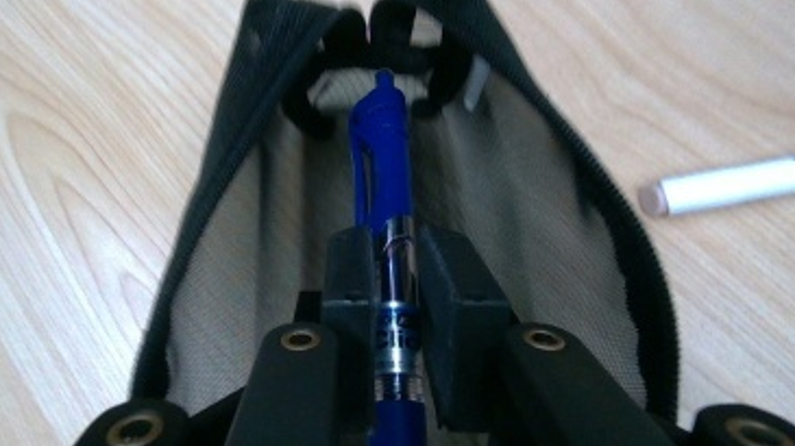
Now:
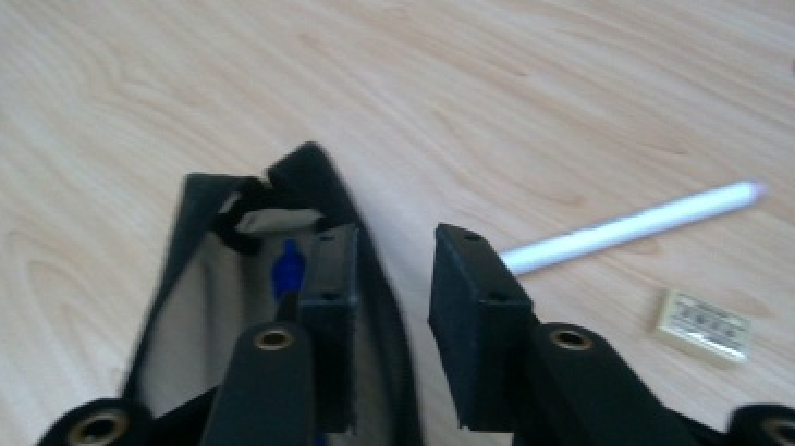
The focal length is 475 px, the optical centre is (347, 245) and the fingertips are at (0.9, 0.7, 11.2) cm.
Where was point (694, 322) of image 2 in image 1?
out of view
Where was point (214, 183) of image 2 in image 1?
[293, 13]
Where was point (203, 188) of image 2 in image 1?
[278, 15]
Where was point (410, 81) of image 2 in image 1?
out of view
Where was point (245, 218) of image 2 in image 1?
[320, 81]
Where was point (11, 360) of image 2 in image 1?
out of view
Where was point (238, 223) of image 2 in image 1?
[312, 86]
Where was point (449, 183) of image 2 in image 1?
[608, 66]
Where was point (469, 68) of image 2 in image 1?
out of view
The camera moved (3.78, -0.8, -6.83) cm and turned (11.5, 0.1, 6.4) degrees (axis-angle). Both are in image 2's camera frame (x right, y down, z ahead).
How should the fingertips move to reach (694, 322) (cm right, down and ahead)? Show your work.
Same point in image 1: out of view, so can't triangulate
Depth ≈ 20.0 cm
Right of the camera ≈ 14.8 cm
Down from the camera ≈ 3.3 cm
From the fingertips = (right, down, depth) - fingertips = (14.8, 3.3, 20.0) - (0.9, 0.7, 11.2) = (13.9, 2.6, 8.8) cm
If I closed now, would that point be between the fingertips? no
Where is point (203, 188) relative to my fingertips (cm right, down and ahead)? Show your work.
Same point in image 1: (278, 15)
Lens distortion: small
Without the rotation = (278, 15) rotated by (-11.5, -0.1, -6.4) degrees = (264, 132)
Disparity in x = 264 - 203 = 61 px
Pixels from centre = 264 - 347 = -83 px
Depth = (focal length × move right - pixels from centre × move ahead) / disparity = (475 × 3.78 - (-83) × (-6.83)) / 61 = (1795.5 - 566.89) / 61 = 1228.61 / 61 = 20.1 cm
Right of the camera = (x - centre x) × depth / focal length = (203 - 347) × 20.1 / 475 = -6.1 cm
Down from the camera = (y - centre y) × depth / focal length = (188 - 245) × 20.1 / 475 = -2.4 cm
From the fingertips = (right, down, depth) - fingertips = (-6.1, -2.4, 20.1) - (0.9, 0.7, 11.2) = (-7.0, -3.1, 8.9) cm
If I closed now, would that point be between the fingertips? no
